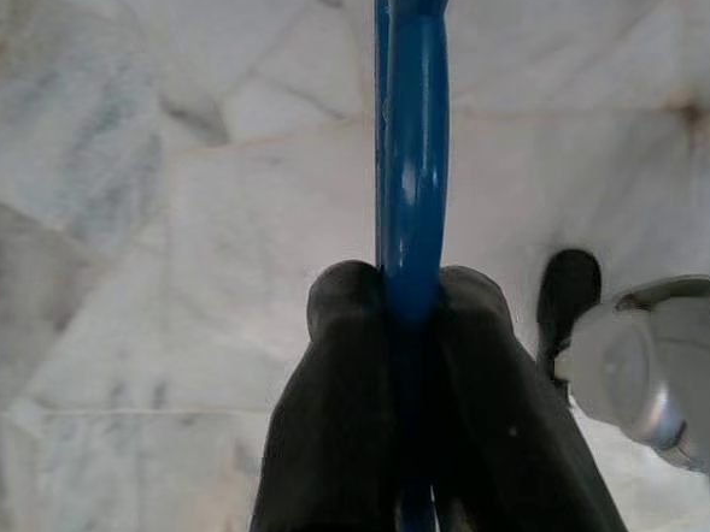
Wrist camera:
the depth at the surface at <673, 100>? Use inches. 22.2 in
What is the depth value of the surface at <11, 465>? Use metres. 0.776 m
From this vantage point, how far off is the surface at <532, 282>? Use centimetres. 60.7 cm
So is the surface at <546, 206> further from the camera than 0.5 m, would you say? Yes
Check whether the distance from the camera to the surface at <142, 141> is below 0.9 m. Yes
